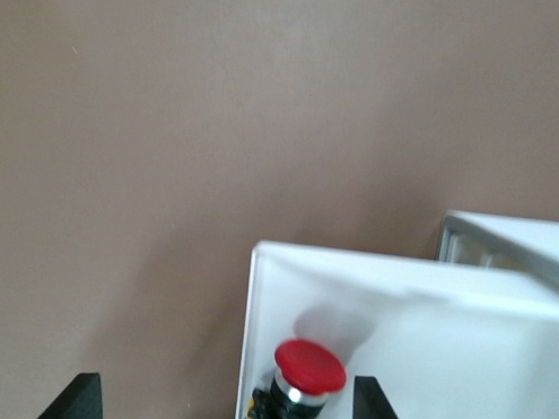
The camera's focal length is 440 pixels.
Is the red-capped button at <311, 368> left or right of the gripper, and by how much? 36 mm right.
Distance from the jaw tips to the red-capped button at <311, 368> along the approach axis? That'd be 44 mm.
